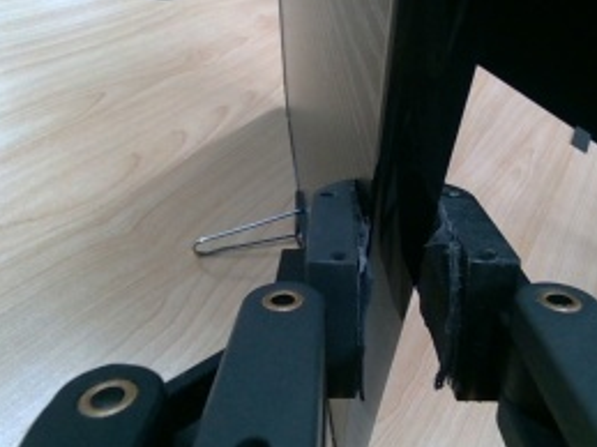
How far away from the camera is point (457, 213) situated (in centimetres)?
9.3

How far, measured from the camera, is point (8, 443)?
0.231 meters

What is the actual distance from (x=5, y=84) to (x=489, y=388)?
1.264ft

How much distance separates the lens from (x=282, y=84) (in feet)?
1.488

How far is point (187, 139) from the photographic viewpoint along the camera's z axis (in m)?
0.377

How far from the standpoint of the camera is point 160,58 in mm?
427

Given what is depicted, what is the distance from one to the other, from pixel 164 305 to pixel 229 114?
0.589 feet

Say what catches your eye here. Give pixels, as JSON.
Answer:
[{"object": "board", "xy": [333, 79]}, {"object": "wire stand", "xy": [247, 236]}]

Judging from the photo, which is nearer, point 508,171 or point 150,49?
point 150,49

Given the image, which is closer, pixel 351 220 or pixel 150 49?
pixel 351 220

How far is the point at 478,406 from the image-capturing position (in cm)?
30.7

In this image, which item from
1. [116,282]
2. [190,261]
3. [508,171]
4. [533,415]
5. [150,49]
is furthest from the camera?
[508,171]

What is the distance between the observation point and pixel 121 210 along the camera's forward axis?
0.322 metres

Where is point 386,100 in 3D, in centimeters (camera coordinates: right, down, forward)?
(1.4, -1.9, 7.8)

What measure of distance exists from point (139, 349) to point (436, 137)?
0.235 meters

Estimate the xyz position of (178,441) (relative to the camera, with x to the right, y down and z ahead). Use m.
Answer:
(-0.016, 0.029, 0.068)

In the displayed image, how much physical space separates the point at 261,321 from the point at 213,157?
0.313 m

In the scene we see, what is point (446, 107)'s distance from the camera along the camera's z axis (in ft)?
0.245
